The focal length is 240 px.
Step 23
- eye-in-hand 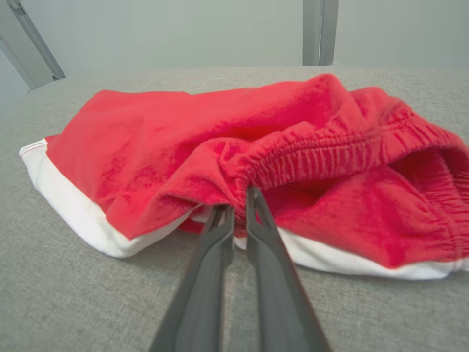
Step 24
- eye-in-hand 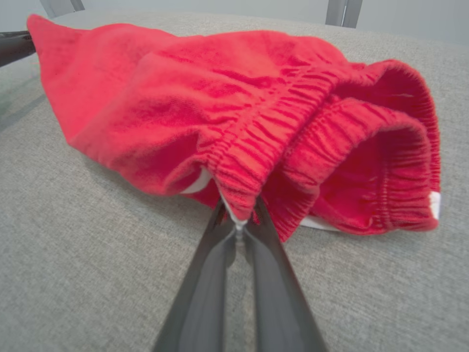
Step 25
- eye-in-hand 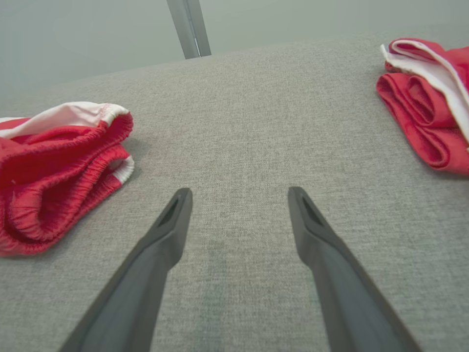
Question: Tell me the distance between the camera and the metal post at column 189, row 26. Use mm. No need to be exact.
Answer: 563 mm

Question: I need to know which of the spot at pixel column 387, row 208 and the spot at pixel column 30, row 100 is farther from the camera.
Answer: the spot at pixel column 30, row 100

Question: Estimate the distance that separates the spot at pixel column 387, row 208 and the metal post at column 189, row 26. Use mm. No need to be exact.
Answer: 602 mm

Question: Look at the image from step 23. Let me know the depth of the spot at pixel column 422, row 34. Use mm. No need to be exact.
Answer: 445 mm

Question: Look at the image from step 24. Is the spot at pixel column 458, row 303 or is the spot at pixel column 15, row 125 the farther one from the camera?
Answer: the spot at pixel column 15, row 125

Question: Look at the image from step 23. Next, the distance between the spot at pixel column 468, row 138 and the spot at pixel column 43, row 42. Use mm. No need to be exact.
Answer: 1166 mm

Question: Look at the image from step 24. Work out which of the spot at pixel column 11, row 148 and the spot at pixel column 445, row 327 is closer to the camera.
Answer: the spot at pixel column 445, row 327

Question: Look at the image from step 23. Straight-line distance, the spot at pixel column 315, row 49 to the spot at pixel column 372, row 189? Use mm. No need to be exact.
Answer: 536 mm

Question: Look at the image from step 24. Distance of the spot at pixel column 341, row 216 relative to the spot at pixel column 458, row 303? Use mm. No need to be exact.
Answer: 57 mm

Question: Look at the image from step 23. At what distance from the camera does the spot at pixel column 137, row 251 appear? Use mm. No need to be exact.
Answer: 136 mm

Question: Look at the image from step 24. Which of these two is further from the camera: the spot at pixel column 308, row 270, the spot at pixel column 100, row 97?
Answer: the spot at pixel column 100, row 97

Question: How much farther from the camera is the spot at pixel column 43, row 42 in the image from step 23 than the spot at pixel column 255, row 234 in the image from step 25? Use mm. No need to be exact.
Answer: 690 mm

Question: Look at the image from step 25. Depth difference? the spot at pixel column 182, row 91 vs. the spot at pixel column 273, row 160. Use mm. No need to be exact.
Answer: 87 mm

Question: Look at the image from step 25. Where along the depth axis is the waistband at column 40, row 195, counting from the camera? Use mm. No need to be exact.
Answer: 130 mm

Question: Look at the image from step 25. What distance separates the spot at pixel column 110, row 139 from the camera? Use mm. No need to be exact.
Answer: 160 mm

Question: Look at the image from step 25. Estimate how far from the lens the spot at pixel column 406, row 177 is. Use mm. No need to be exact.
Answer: 138 mm

